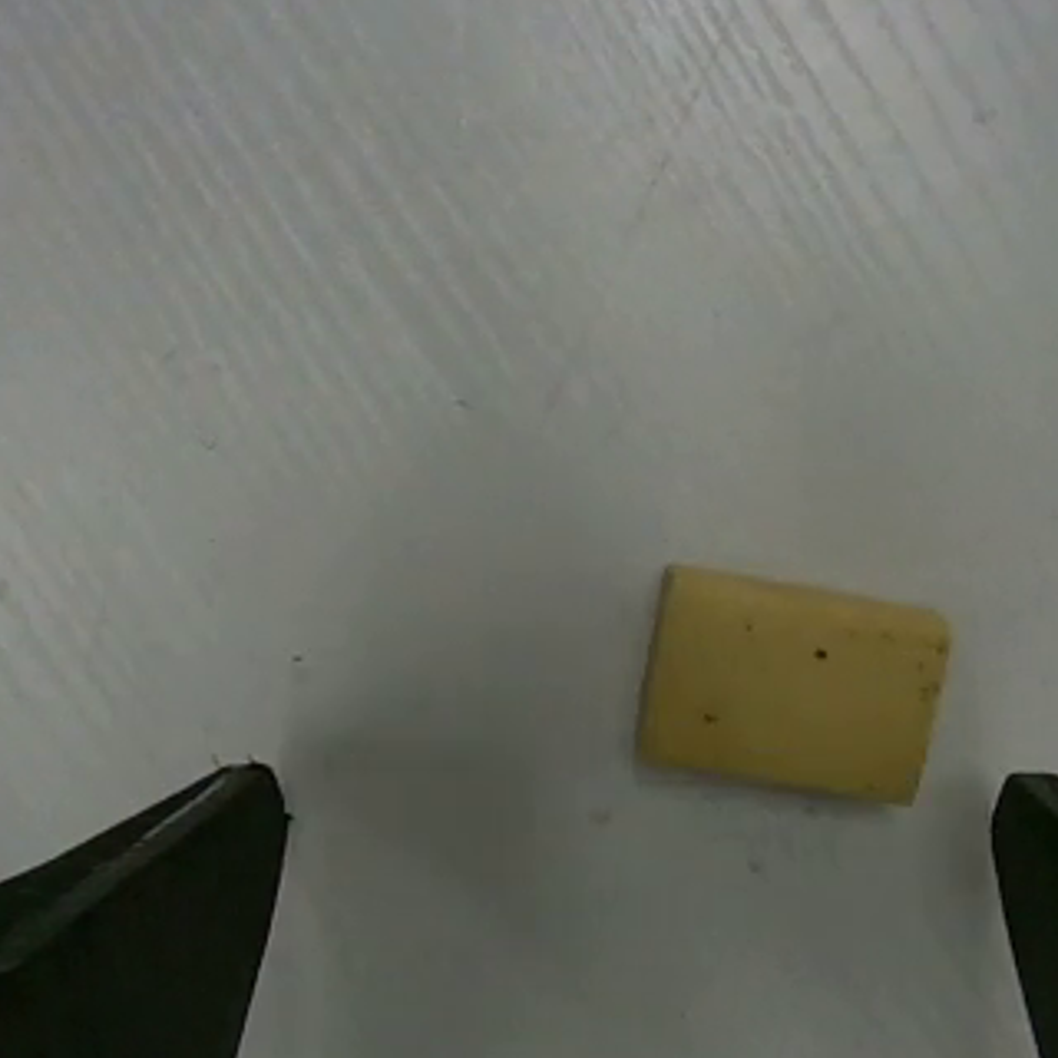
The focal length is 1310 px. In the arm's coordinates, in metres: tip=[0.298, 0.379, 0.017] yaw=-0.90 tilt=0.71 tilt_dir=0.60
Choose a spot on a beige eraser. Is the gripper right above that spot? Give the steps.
Beige eraser: at (785, 686)
Where the gripper would land: (627, 780)
Error right in the image ≈ 0.016 m
Error up in the image ≈ 0.014 m
Image right, in the arm's axes = (cos(yaw), sin(yaw)) = (cos(-0.90), sin(-0.90)) = (0.622, -0.783)
Image up, in the arm's axes = (-sin(yaw), cos(yaw)) = (0.783, 0.622)
Move = error right × image right + error up × image up = 0.016 × (0.622, -0.783) + 0.014 × (0.783, 0.622) = (0.021, -0.004) m
New position = tip + move = (0.298, 0.379) + (0.021, -0.004) = (0.319, 0.375) m
Length of the move = √(0.021² + (-0.004)²) = 0.021 m
Lined up (within 0.02 m)? 0.021 ≥ 0.02, so no
